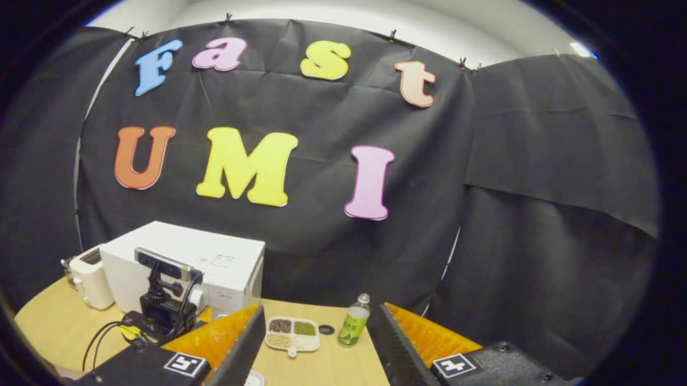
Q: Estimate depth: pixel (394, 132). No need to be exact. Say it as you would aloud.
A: Thirty-four inches.
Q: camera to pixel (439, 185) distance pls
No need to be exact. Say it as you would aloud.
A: Thirty-five inches.
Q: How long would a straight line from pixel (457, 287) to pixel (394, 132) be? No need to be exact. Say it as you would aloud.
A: Thirty inches.
